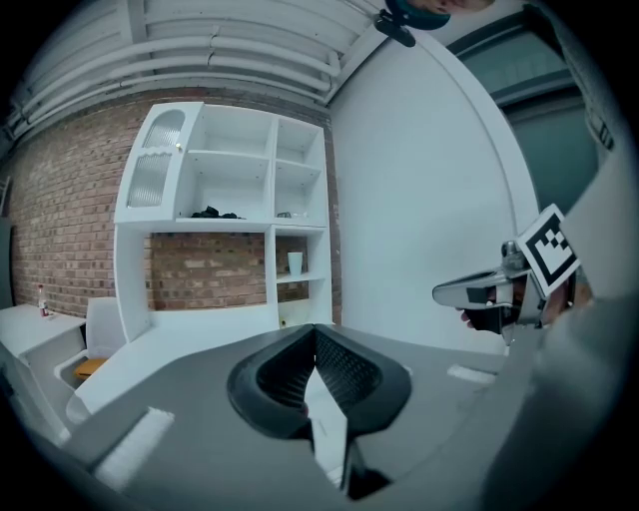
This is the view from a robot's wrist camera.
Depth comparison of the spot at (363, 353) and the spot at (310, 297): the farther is the spot at (310, 297).
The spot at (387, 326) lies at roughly 85.9 cm from the camera.
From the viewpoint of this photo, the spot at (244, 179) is 79.7 cm away.
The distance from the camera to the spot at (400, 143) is 72.1 cm.
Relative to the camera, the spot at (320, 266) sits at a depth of 82.4 cm.
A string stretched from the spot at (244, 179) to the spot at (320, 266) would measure 69.4 cm.
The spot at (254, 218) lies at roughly 84.3 cm from the camera.
